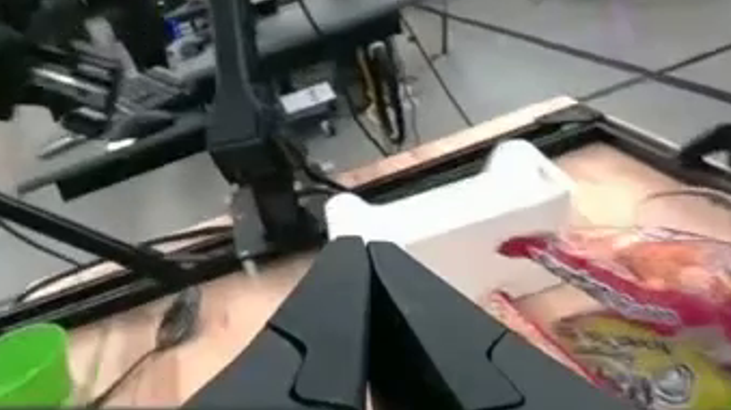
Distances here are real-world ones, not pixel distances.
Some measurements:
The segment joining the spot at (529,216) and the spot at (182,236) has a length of 0.509 m.
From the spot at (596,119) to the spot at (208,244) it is 0.473 m.
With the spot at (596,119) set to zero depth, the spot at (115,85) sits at -0.410 m.
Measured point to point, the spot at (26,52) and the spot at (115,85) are 0.055 m apart.
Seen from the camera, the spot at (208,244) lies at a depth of 0.814 m.
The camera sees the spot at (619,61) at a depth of 3.669 m.
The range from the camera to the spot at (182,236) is 0.908 m.
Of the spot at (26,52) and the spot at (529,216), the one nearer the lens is the spot at (26,52).
